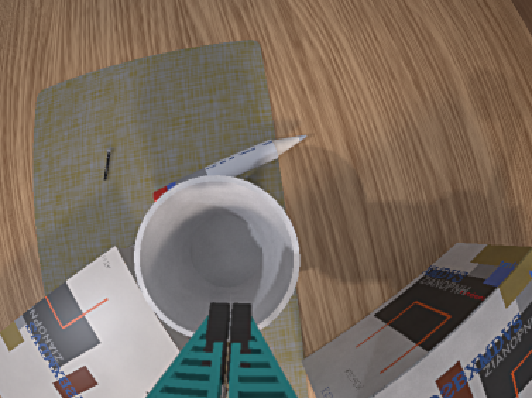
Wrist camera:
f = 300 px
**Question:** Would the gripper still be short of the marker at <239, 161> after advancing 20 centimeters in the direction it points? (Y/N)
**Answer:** N

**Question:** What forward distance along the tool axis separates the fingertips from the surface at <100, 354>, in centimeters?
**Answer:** 2.1 centimeters

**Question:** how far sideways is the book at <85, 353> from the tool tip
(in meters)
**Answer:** left 0.115 meters

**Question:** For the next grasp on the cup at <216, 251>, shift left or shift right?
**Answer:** left

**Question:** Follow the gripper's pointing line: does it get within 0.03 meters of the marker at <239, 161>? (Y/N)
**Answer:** Y

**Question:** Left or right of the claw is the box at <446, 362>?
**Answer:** right

